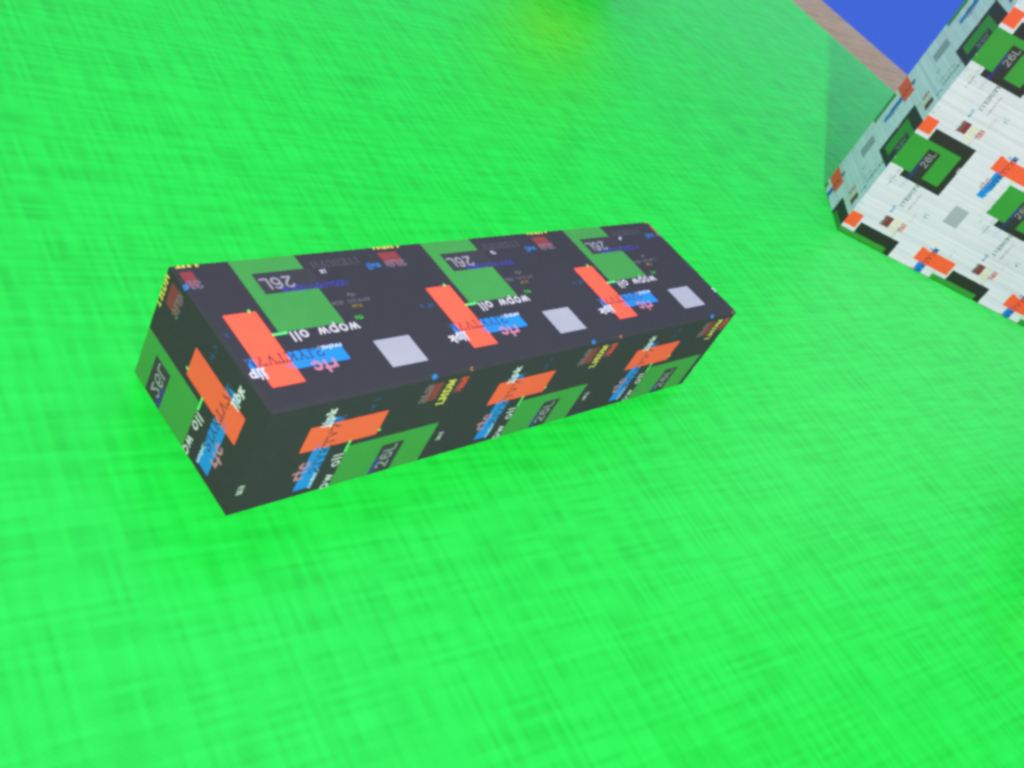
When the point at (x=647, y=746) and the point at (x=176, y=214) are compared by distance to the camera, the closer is the point at (x=647, y=746).
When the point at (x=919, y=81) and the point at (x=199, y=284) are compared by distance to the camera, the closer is the point at (x=199, y=284).
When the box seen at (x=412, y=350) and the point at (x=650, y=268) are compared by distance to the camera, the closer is the box seen at (x=412, y=350).
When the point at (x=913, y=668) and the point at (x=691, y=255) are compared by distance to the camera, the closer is the point at (x=913, y=668).
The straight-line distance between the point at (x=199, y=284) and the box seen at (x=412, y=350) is 0.05 m.
